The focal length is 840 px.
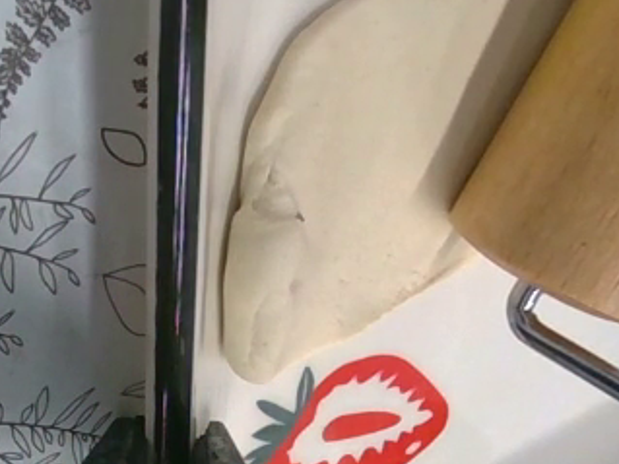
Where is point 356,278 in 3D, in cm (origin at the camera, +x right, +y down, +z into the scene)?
(0.8, 0.9, 15.9)

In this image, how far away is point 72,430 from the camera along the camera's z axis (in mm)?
136

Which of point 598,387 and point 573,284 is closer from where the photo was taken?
point 573,284

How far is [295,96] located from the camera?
130mm

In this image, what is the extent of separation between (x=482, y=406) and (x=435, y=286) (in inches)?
2.26

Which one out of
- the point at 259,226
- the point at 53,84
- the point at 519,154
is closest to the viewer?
the point at 53,84

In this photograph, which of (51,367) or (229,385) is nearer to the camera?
(51,367)

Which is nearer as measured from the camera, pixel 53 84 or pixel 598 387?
pixel 53 84

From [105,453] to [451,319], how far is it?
4.03 inches

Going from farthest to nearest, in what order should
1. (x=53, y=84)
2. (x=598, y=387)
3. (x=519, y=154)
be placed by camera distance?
(x=598, y=387) → (x=519, y=154) → (x=53, y=84)

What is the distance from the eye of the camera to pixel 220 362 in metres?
0.149

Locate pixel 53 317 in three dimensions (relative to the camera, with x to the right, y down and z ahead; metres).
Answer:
(-0.039, 0.013, 0.123)

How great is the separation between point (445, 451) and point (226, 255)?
0.368 ft

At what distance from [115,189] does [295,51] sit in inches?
1.32

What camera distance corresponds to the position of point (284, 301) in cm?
14.6

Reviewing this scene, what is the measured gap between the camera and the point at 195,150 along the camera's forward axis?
0.382 feet

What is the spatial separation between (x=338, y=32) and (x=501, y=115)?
0.048m

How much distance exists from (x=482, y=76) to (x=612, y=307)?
46 mm

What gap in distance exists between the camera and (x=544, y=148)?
15.3cm

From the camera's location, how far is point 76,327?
5.01 inches

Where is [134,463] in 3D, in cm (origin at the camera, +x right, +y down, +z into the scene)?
(-2.4, 3.2, 11.0)

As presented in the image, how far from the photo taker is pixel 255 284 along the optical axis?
139mm

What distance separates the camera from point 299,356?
158 mm
